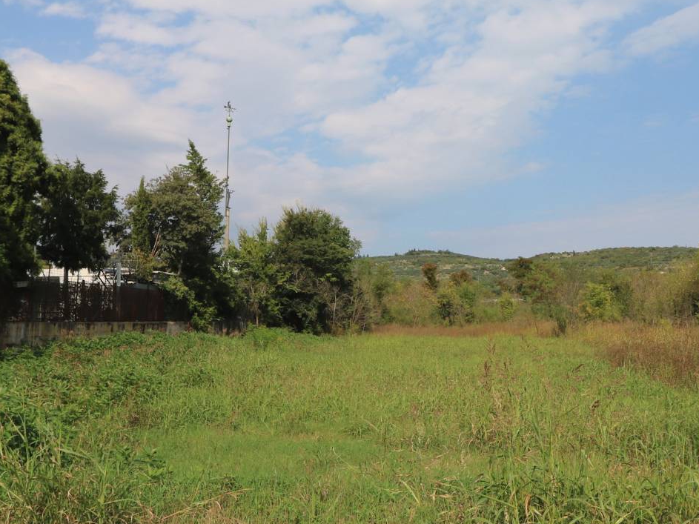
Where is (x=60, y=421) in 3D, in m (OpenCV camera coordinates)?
(-2.48, 1.39, 5.35)

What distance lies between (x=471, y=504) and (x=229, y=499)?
64.7 inches

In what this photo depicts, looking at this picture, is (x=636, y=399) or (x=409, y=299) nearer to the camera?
(x=636, y=399)

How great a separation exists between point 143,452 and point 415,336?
68.8 ft

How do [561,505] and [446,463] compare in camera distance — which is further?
[446,463]

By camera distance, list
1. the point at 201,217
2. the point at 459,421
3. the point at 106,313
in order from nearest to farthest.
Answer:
1. the point at 459,421
2. the point at 106,313
3. the point at 201,217

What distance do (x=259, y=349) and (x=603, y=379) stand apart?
9508 millimetres

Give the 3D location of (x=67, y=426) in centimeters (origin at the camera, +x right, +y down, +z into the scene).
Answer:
(-256, 152, 566)

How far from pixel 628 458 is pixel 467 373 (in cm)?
594

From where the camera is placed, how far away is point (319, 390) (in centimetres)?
871

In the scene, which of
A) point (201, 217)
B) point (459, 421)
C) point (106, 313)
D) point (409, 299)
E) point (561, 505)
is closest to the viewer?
point (561, 505)

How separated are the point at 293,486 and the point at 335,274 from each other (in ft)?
70.0

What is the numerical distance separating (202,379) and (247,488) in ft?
18.0

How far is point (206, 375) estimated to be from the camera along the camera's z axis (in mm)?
9854

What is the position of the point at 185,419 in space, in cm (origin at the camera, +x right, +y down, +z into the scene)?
(-186, 184, 706)

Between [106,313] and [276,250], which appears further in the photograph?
[276,250]

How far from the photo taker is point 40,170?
1793 centimetres

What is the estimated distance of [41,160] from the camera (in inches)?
712

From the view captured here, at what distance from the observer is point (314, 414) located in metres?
7.29

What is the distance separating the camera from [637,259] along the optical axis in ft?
203

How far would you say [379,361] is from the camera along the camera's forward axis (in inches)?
522

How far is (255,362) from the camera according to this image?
40.1 feet

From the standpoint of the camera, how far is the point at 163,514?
12.1ft
